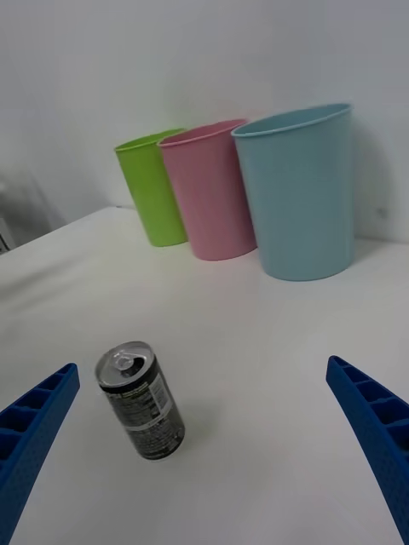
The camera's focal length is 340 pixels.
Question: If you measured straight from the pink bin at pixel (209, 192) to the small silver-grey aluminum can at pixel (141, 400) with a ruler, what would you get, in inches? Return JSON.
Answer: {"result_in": 15.4}

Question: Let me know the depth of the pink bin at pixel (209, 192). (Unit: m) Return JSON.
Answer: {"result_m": 0.573}

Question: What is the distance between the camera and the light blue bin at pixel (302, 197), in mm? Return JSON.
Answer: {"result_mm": 443}

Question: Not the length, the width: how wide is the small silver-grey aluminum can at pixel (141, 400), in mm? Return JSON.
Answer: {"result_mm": 48}

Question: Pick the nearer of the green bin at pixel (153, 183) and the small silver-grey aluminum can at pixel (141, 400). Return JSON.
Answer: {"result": "small silver-grey aluminum can"}

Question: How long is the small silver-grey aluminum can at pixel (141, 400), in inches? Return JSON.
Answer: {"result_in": 4.4}

